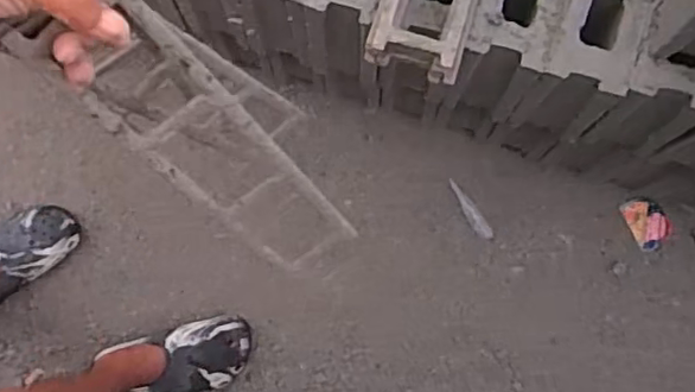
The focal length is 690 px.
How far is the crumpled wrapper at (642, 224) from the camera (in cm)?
122.0
